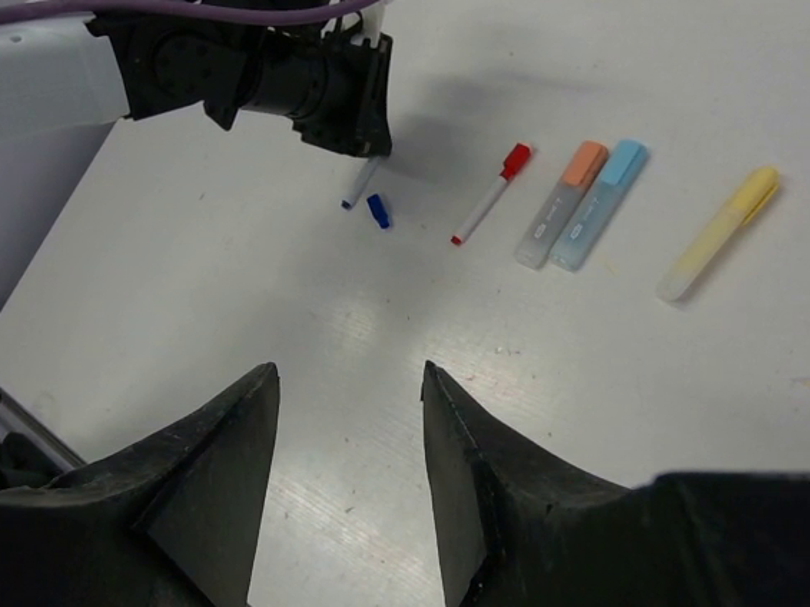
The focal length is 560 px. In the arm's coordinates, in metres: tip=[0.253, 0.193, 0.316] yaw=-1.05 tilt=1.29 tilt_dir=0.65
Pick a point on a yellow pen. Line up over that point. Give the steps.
Yellow pen: at (762, 183)
Where the gripper would land: (532, 479)
Error right in the image ≈ 0.183 m
Error up in the image ≈ 0.195 m
Image right, in the arm's axes = (cos(yaw), sin(yaw)) = (cos(-1.05), sin(-1.05)) = (0.498, -0.867)
Image up, in the arm's axes = (-sin(yaw), cos(yaw)) = (0.867, 0.498)
Move = error right * image right + error up * image up = 0.183 * (0.498, -0.867) + 0.195 * (0.867, 0.498) = (0.260, -0.062) m
Goal = tip + move = (0.253, 0.193) + (0.260, -0.062) = (0.513, 0.131) m
Length of the move = sqrt(0.260^2 + (-0.062)^2) = 0.267 m
Lined up before moving (within 0.02 m)? 0.267 >= 0.02, so no
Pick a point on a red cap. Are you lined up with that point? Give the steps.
Red cap: at (520, 155)
Where the gripper would land: (532, 479)
Error right in the image ≈ 0.019 m, ignoring height (the point only appears left of the landing spot because of the viewpoint)
Error up in the image ≈ 0.270 m
Image right, in the arm's axes = (cos(yaw), sin(yaw)) = (cos(-1.05), sin(-1.05)) = (0.498, -0.867)
Image up, in the arm's axes = (-sin(yaw), cos(yaw)) = (0.867, 0.498)
Move = error right * image right + error up * image up = 0.019 * (0.498, -0.867) + 0.270 * (0.867, 0.498) = (0.244, 0.118) m
Goal = tip + move = (0.253, 0.193) + (0.244, 0.118) = (0.497, 0.311) m
Length of the move = sqrt(0.244^2 + 0.118^2) = 0.271 m
Lined up (within 0.02 m)? 0.271 >= 0.02, so no
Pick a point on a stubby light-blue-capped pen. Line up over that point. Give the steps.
Stubby light-blue-capped pen: at (628, 161)
Where the gripper would land: (532, 479)
Error right in the image ≈ 0.102 m
Error up in the image ≈ 0.239 m
Image right, in the arm's axes = (cos(yaw), sin(yaw)) = (cos(-1.05), sin(-1.05)) = (0.498, -0.867)
Image up, in the arm's axes = (-sin(yaw), cos(yaw)) = (0.867, 0.498)
Move = error right * image right + error up * image up = 0.102 * (0.498, -0.867) + 0.239 * (0.867, 0.498) = (0.258, 0.031) m
Goal = tip + move = (0.253, 0.193) + (0.258, 0.031) = (0.511, 0.224) m
Length of the move = sqrt(0.258^2 + 0.031^2) = 0.260 m
Lined up before moving (within 0.02 m)? 0.260 >= 0.02, so no
